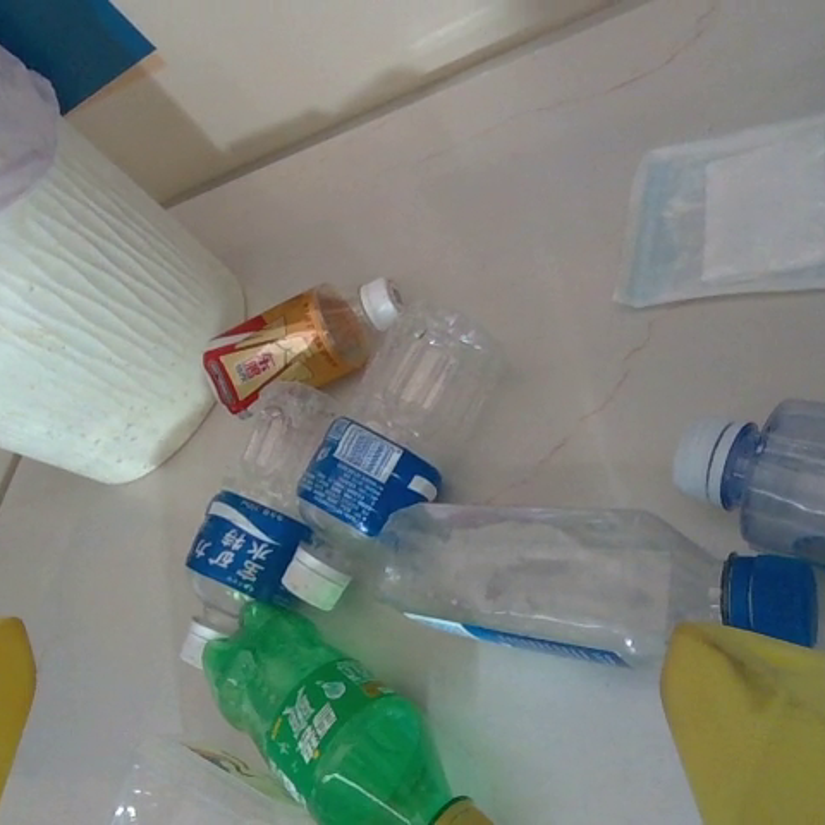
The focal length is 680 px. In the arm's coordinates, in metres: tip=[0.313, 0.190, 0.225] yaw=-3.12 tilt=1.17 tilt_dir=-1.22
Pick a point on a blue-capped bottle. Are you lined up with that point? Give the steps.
Blue-capped bottle: at (549, 586)
Spot straight below the gripper: (712, 781)
Gap right in the image ≈ -0.028 m
Gap up in the image ≈ 0.062 m
Image right, in the arm's axes = (cos(yaw), sin(yaw)) = (cos(-3.12), sin(-3.12)) = (-1.000, -0.022)
Image up, in the arm's axes = (-sin(yaw), cos(yaw)) = (0.022, -1.000)
Move = gap right * image right + gap up * image up = -0.028 * (-1.000, -0.022) + 0.062 * (0.022, -1.000) = (0.029, -0.061) m
Target = tip + move = (0.313, 0.190) + (0.029, -0.061) = (0.342, 0.129) m
Length of the move = sqrt(0.029^2 + (-0.061)^2) = 0.068 m
Lined up (within 0.02 m)? 0.068 >= 0.02, so no
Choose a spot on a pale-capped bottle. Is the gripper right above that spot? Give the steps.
Pale-capped bottle: at (806, 483)
Spot straight below the gripper: (712, 781)
Gap right in the image ≈ 0.061 m
Gap up in the image ≈ 0.076 m
Image right, in the arm's axes = (cos(yaw), sin(yaw)) = (cos(-3.12), sin(-3.12)) = (-1.000, -0.022)
Image up, in the arm's axes = (-sin(yaw), cos(yaw)) = (0.022, -1.000)
Move = gap right * image right + gap up * image up = 0.061 * (-1.000, -0.022) + 0.076 * (0.022, -1.000) = (-0.059, -0.077) m
Target = tip + move = (0.313, 0.190) + (-0.059, -0.077) = (0.254, 0.113) m
Length of the move = sqrt((-0.059)^2 + (-0.077)^2) = 0.097 m
Lined up (within 0.02 m)? 0.097 >= 0.02, so no
